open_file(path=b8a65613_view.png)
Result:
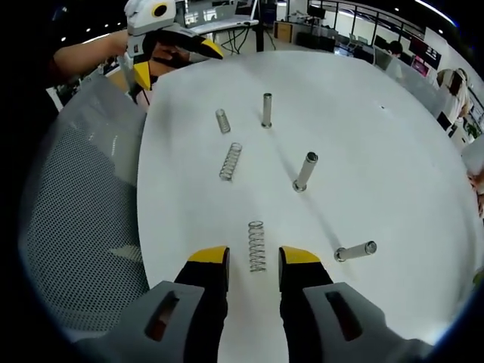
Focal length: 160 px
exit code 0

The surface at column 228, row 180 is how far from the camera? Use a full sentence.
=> The distance between the lens and the surface at column 228, row 180 is 19.3 centimetres.
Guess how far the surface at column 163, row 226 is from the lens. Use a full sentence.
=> Measured from the camera, the surface at column 163, row 226 is 16.4 centimetres away.
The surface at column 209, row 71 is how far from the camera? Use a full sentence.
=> The distance from the camera to the surface at column 209, row 71 is 39.9 centimetres.
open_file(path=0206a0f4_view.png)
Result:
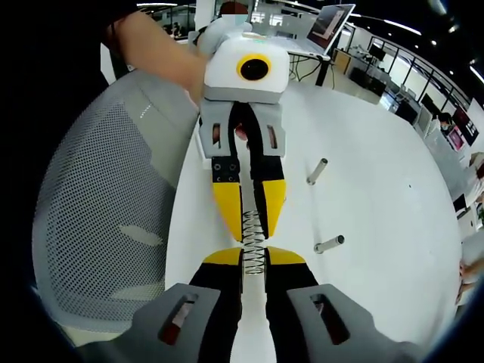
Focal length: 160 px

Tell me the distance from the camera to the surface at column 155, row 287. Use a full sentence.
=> The z-distance from the camera to the surface at column 155, row 287 is 16.2 centimetres.
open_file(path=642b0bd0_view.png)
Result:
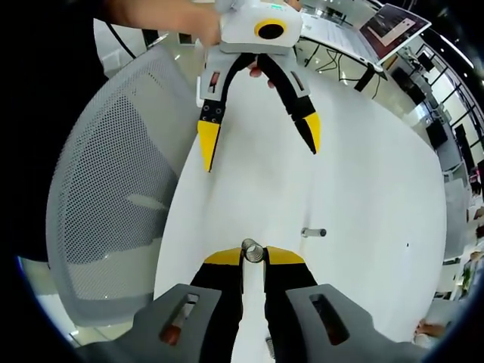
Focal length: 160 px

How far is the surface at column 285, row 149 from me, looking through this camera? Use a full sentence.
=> From the lens, the surface at column 285, row 149 is about 28.7 centimetres away.
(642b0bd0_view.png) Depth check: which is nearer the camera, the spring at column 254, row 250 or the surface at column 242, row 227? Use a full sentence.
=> Between the spring at column 254, row 250 and the surface at column 242, row 227, the one closer to the camera is the spring at column 254, row 250.
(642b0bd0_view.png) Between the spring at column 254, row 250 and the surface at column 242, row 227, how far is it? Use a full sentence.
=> The distance from the surface at column 242, row 227 to the spring at column 254, row 250 is 11.8 centimetres.
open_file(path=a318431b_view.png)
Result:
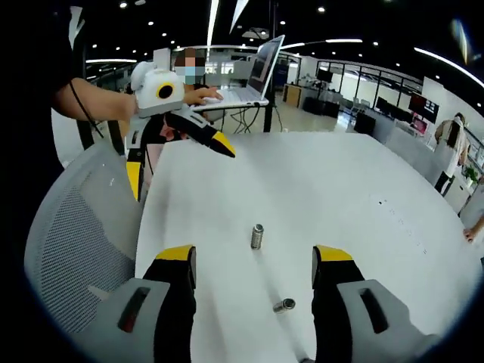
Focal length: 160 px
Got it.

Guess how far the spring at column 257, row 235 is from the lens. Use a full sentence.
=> The camera sees the spring at column 257, row 235 at a depth of 23.2 centimetres.
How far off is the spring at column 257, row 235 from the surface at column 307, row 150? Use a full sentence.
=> The segment joining the surface at column 307, row 150 and the spring at column 257, row 235 has a length of 43.9 centimetres.
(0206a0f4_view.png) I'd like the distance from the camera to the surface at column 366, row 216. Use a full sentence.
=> The surface at column 366, row 216 sits 23.1 centimetres from the camera.
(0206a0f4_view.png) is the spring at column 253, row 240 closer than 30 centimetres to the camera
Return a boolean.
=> true
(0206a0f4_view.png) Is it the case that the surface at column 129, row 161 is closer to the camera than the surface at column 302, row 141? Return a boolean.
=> true
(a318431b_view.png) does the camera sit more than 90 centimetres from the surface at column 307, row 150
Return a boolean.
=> false
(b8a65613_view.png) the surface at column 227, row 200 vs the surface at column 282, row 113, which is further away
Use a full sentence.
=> For the surface at column 227, row 200 versus the surface at column 282, row 113, the deeper object is the surface at column 282, row 113.
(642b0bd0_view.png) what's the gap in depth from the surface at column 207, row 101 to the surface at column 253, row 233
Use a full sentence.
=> Subtracting the depth of the surface at column 207, row 101 from that of the surface at column 253, row 233 gives 10.2 centimetres.
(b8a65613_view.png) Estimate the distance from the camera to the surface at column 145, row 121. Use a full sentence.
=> The surface at column 145, row 121 sits 28.0 centimetres from the camera.
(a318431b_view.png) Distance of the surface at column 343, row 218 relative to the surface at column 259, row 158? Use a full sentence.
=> Measured in 3D, the distance from the surface at column 259, row 158 to the surface at column 343, row 218 is 29.9 centimetres.
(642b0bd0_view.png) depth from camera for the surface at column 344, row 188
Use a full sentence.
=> Measured from the camera, the surface at column 344, row 188 is 27.5 centimetres away.
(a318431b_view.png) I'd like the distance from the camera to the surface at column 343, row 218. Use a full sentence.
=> The z-distance from the camera to the surface at column 343, row 218 is 30.5 centimetres.
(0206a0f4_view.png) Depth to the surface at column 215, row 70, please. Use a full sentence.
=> The distance from the camera to the surface at column 215, row 70 comes out to 10.2 centimetres.
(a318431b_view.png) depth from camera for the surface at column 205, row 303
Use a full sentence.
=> The distance between the lens and the surface at column 205, row 303 is 16.7 centimetres.
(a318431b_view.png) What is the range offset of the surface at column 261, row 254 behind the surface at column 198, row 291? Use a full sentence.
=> The camera's distance to the surface at column 261, row 254 is greater than its distance to the surface at column 198, row 291 by 6.1 centimetres.
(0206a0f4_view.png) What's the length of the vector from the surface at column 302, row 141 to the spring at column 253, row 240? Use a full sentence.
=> The spring at column 253, row 240 lies at a distance from the surface at column 302, row 141 of about 26.4 centimetres.
